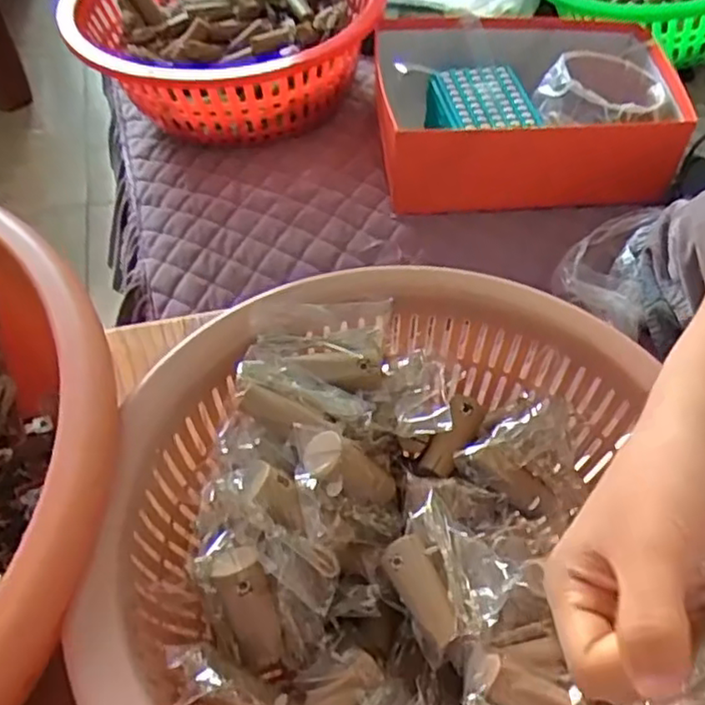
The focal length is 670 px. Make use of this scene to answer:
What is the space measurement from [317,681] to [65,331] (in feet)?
0.621

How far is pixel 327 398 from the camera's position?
32.7 centimetres

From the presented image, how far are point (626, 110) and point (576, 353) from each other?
1.299 feet

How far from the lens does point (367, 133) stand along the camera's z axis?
0.741 metres

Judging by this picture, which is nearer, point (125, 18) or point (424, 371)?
point (424, 371)

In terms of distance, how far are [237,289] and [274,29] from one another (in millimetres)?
297

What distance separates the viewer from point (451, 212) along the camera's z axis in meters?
0.690

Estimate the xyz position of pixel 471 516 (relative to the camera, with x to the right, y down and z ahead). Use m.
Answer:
(0.062, 0.085, 0.336)

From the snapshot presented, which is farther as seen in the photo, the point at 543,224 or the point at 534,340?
the point at 543,224

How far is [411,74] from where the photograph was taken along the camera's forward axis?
27.16 inches

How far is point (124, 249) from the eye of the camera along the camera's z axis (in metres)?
0.727

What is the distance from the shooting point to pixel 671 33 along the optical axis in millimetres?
750

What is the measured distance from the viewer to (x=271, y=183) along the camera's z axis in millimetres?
710

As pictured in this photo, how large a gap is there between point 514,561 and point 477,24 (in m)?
0.639

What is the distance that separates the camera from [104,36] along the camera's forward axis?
30.08 inches

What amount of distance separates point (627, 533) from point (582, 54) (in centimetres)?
65.1

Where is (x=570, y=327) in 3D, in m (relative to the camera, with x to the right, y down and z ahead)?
(0.120, -0.014, 0.354)

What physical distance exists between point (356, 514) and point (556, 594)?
11.3 cm

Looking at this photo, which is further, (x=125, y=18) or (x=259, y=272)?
(x=125, y=18)

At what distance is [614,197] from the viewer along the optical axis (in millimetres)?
699

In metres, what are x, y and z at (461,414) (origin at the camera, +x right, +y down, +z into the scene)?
(0.061, 0.034, 0.360)

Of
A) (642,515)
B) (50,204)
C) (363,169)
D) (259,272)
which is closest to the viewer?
(642,515)

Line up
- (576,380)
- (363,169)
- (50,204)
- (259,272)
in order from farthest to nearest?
(50,204), (363,169), (259,272), (576,380)
